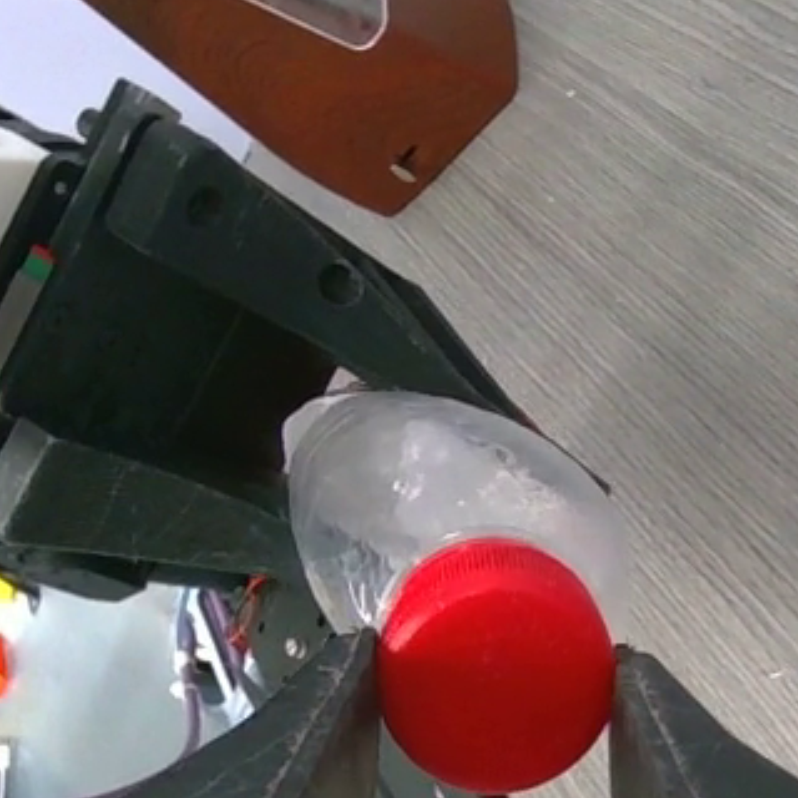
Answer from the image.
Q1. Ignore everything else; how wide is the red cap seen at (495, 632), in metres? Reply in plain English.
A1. Width-wise, the red cap seen at (495, 632) comes in at 0.029 m.

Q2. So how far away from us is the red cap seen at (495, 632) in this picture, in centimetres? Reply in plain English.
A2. The red cap seen at (495, 632) has a depth from the camera of 13.3 cm.

